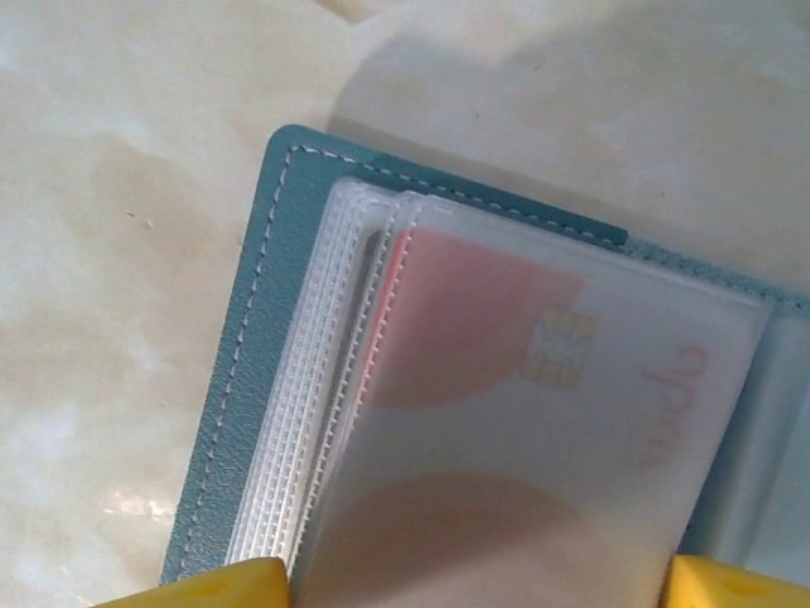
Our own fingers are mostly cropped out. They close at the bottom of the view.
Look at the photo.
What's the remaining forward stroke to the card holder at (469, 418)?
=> 0.7 centimeters
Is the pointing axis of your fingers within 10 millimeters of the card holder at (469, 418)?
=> no
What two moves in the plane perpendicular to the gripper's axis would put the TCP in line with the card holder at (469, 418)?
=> 0.1 centimeters left; 2.7 centimeters up
